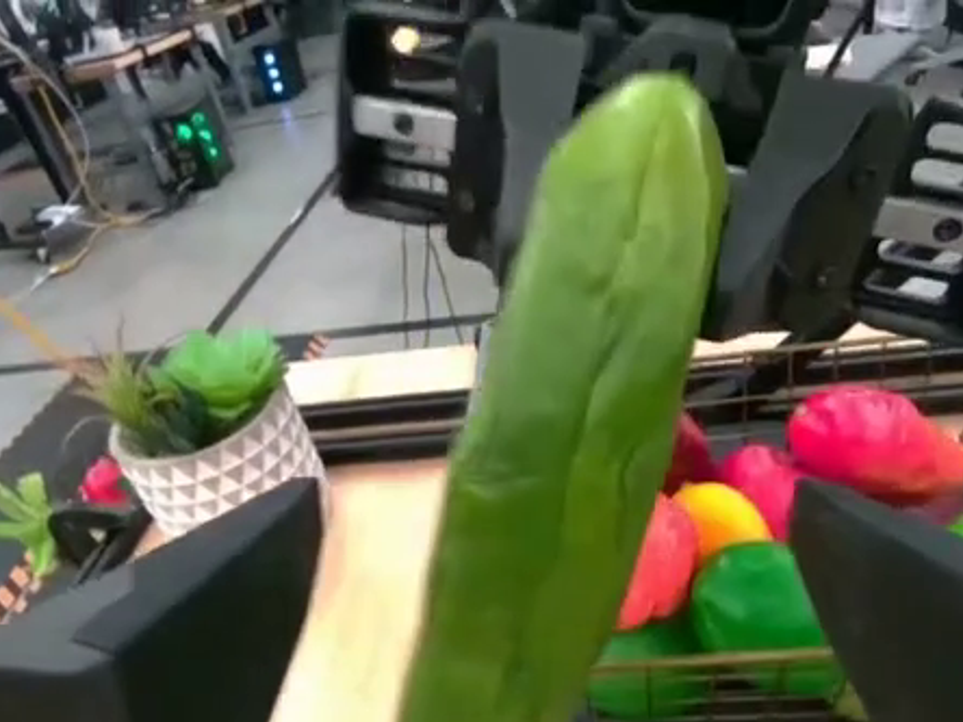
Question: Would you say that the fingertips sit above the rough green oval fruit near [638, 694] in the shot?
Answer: Yep.

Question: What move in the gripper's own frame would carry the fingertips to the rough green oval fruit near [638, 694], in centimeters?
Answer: Shift 6.1 cm to the right, 19.2 cm down and 16.9 cm forward.

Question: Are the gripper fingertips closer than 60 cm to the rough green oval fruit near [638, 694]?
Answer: Yep.

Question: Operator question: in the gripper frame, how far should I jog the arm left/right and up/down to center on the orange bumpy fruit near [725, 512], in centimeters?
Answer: In the gripper's own frame, pointing the fingers straight at the orange bumpy fruit near [725, 512] calls for a shift of 11.4 cm to the right and 12.7 cm down.

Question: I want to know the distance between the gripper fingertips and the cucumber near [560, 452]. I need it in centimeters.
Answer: 1.3 cm.

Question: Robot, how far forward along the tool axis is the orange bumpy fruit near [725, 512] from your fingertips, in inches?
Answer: Still 9.0 in.

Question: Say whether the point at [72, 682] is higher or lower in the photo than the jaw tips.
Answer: The point at [72, 682] is lower in the photo.

